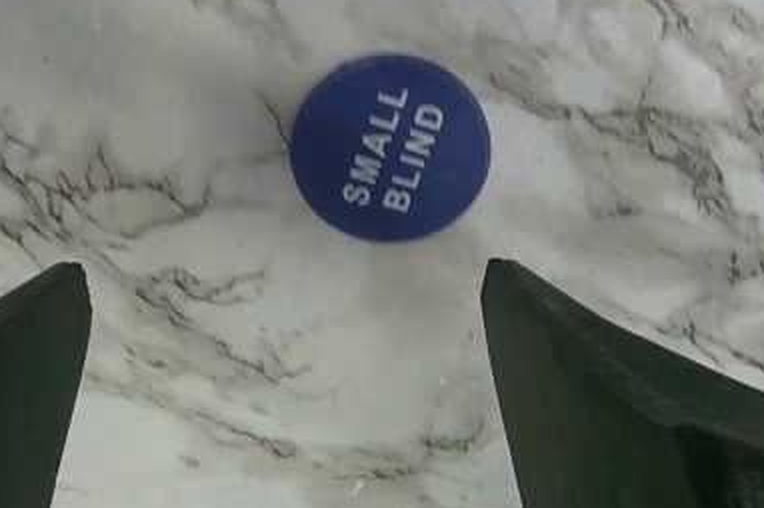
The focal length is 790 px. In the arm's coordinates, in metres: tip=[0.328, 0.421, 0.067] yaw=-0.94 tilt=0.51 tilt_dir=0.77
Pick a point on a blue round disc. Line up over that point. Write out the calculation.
Blue round disc: at (389, 139)
Where the gripper would land: (306, 183)
Offset right in the image ≈ 0.020 m
Offset up in the image ≈ 0.012 m
Image right, in the arm's axes = (cos(yaw), sin(yaw)) = (cos(-0.94), sin(-0.94)) = (0.590, -0.808)
Image up, in the arm's axes = (-sin(yaw), cos(yaw)) = (0.808, 0.590)
Move = offset right · image right + offset up · image up = 0.020 · (0.590, -0.808) + 0.012 · (0.808, 0.590) = (0.021, -0.009) m
New position = tip + move = (0.328, 0.421) + (0.021, -0.009) = (0.349, 0.412) m
Length of the move = √(0.021² + (-0.009)²) = 0.023 m
Lined up before moving (within 0.02 m)? 0.023 ≥ 0.02, so no
